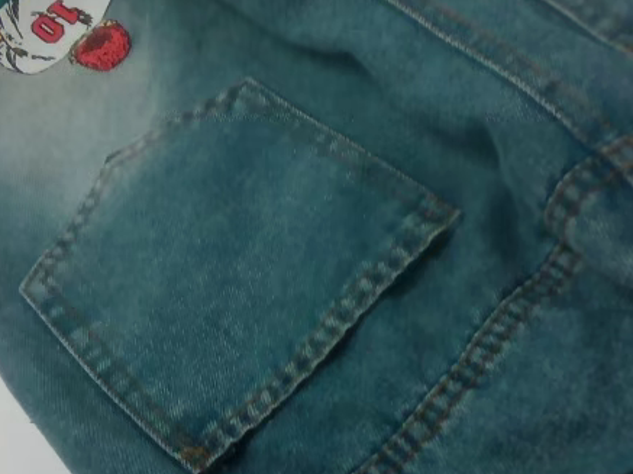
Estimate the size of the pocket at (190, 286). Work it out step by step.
Real size ≈ 12.0 cm
Edge pixels: (99, 385), (333, 133)
Size in pixels = √((333 - 99)² + (385 - 133)²) = 344 px
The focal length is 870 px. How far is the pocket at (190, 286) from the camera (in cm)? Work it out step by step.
Depth = focal length · real size / size in pixels = 870 · 12.0 / 344 = 30.3 cm
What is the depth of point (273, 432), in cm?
26.9
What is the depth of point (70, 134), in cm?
37.2
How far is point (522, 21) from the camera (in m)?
0.284
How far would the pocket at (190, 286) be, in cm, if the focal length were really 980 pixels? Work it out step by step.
Depth = focal length · real size / size in pixels = 980 · 12.0 / 344 = 34.2 cm
